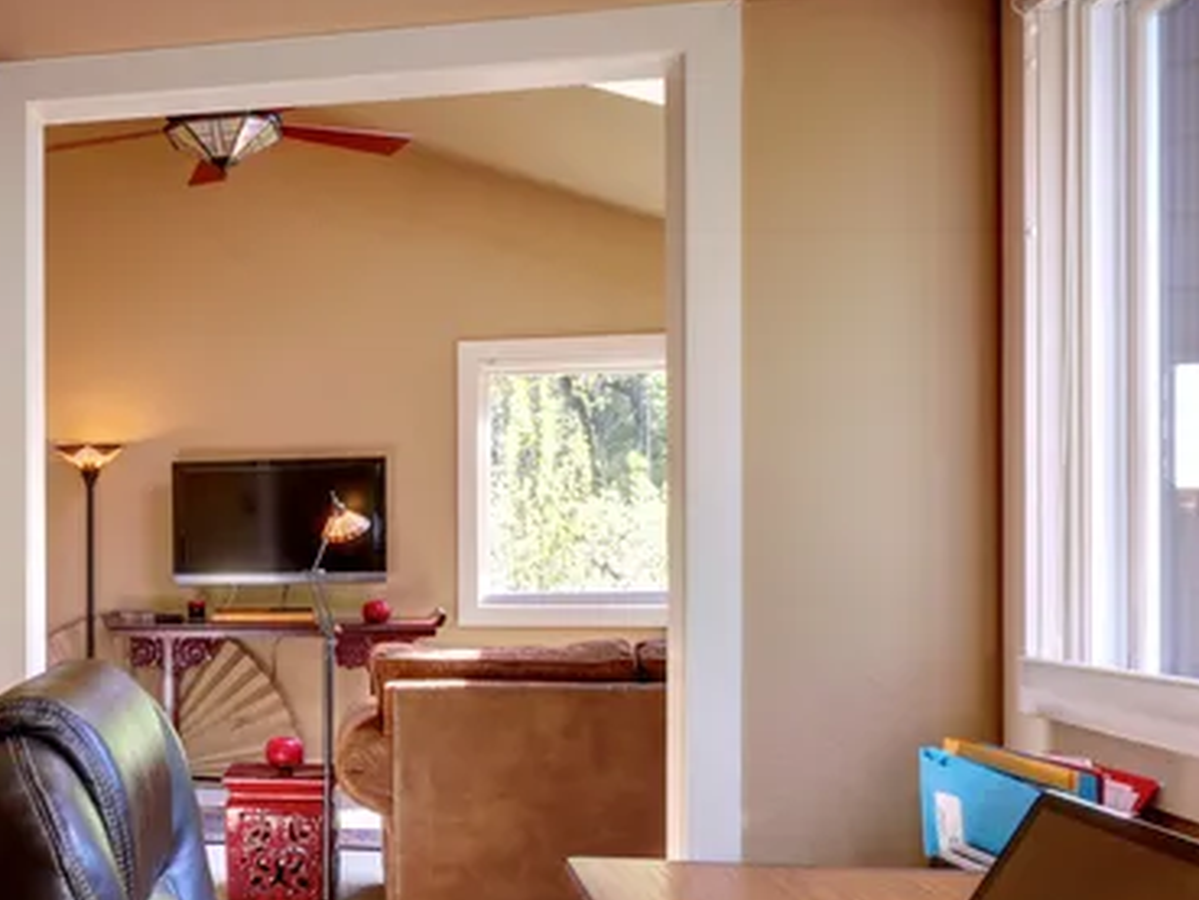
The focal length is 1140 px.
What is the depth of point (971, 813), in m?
1.798
